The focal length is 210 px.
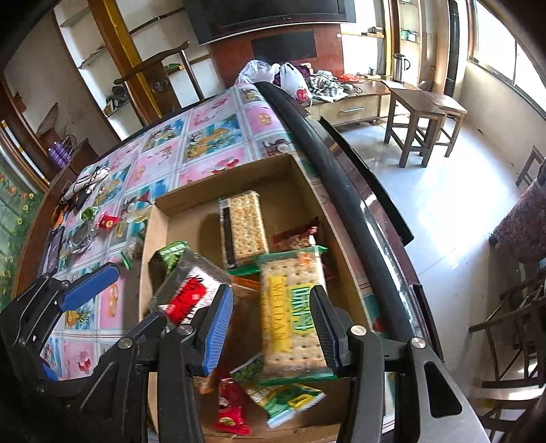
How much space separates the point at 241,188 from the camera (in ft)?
0.92

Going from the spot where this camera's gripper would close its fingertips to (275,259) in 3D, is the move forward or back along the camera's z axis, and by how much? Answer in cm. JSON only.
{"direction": "forward", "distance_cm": 4.1}

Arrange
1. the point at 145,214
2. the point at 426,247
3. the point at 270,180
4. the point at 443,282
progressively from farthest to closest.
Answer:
the point at 426,247
the point at 443,282
the point at 145,214
the point at 270,180

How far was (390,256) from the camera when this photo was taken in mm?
197

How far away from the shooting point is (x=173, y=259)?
0.673ft

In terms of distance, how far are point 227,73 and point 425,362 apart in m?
1.77

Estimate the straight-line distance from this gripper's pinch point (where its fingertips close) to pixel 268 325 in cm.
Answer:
3.1

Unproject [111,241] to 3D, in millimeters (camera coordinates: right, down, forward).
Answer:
(-287, 11, 302)

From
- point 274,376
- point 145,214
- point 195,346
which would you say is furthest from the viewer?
point 145,214

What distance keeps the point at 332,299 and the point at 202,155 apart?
33.5cm

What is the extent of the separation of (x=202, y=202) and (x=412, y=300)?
28.8 centimetres

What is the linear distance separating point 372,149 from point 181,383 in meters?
1.66

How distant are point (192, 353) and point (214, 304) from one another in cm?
3.3

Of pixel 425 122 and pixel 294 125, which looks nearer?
pixel 294 125

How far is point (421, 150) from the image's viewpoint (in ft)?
3.67

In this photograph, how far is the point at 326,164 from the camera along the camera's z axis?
276 mm

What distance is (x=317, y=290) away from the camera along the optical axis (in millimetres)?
108

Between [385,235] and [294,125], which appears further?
[294,125]

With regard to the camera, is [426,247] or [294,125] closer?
[294,125]

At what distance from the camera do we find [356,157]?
0.35 metres

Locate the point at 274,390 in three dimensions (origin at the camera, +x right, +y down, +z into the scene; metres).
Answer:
(0.004, 0.121, 0.130)

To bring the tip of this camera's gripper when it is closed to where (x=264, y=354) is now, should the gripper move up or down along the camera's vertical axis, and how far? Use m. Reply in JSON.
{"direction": "down", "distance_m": 0.048}

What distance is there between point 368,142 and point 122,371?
68.78 inches

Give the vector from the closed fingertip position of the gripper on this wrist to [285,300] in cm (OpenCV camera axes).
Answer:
(1.0, 1.1, 1.9)

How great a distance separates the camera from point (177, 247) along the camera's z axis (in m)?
0.22

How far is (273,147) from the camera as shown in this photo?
1.053ft

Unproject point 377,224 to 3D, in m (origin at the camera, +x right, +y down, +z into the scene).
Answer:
(0.125, -0.012, 0.221)
